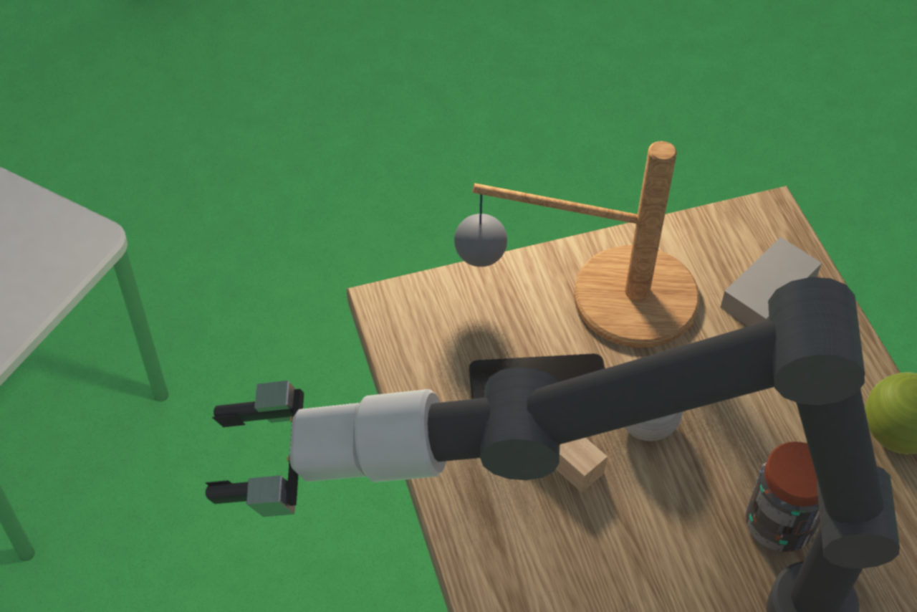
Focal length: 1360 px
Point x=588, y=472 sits 1.34 m from the camera.
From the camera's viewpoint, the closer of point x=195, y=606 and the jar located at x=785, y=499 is the jar located at x=785, y=499.
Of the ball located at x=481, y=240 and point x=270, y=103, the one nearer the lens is the ball located at x=481, y=240.
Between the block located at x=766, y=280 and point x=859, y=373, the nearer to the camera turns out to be point x=859, y=373.
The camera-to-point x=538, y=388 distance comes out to 1.05 m.
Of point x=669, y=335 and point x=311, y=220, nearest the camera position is point x=669, y=335.
